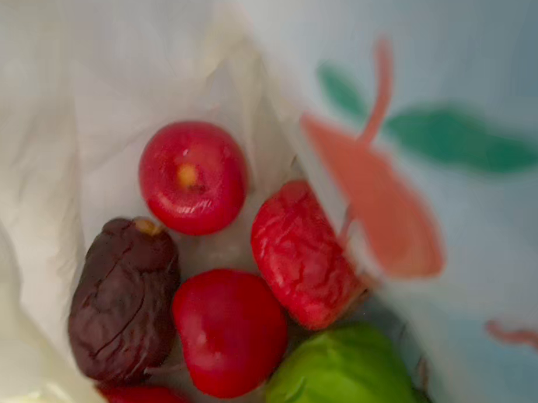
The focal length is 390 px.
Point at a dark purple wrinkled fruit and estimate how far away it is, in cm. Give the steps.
Position in the image: (121, 320)
Opposite edges: (73, 296), (170, 305)
Span in pixels = √((170 − 73)² + (305 − 296)²) = 97 px
Real span ≈ 4.9 cm
Depth = focal length × real span / span in pixels = 390 × 4.9 / 97 = 19.7 cm
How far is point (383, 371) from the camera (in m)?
0.166
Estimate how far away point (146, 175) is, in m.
0.208
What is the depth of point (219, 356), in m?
0.178
